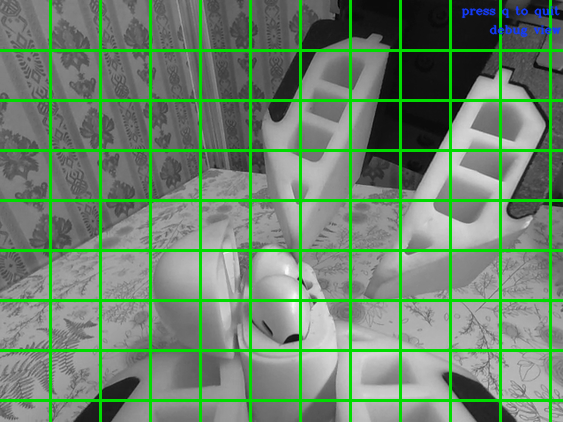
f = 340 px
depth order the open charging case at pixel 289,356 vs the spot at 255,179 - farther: The spot at 255,179.
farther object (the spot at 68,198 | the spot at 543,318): The spot at 68,198.
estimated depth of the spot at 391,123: 140 mm.
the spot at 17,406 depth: 315 mm.
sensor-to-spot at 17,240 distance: 517 mm.
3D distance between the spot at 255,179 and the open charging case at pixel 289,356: 702 mm.
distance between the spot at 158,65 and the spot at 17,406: 619 mm.
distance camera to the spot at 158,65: 706 mm.
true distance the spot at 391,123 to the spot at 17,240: 588 mm.
